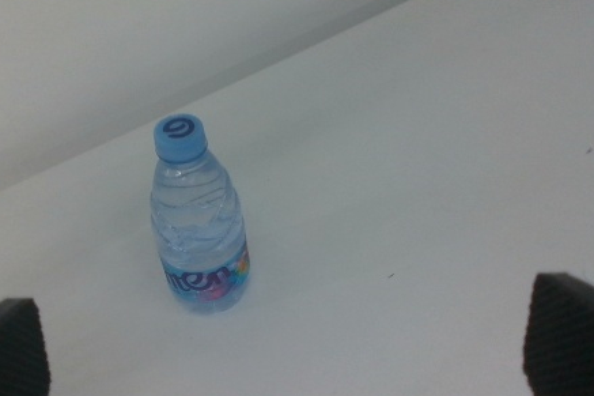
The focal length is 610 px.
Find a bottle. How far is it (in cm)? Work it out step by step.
Pixel: (199, 230)
Edges: (151, 222), (239, 203)
Span in the image = √((239 − 151)² + (222 − 203)²) = 90 px
True span ≈ 6.0 cm
Depth = focal length × true span / span in the image = 610 × 6.0 / 90 = 40.7 cm
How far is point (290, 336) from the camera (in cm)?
45.4
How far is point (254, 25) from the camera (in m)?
0.708
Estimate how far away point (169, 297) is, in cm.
48.7
